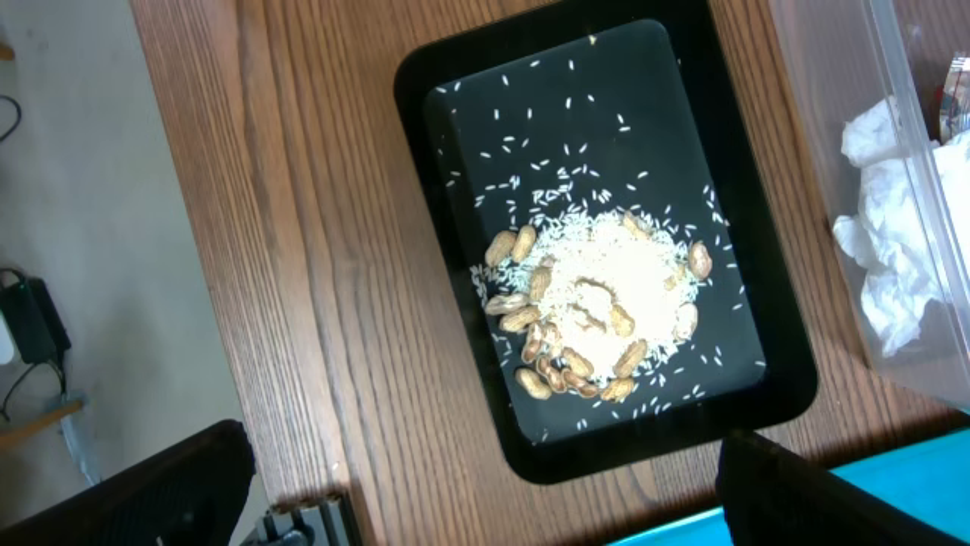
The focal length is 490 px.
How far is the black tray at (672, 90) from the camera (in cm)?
29.1
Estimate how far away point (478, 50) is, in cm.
30.5
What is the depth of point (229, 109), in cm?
33.8
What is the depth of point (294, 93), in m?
0.334
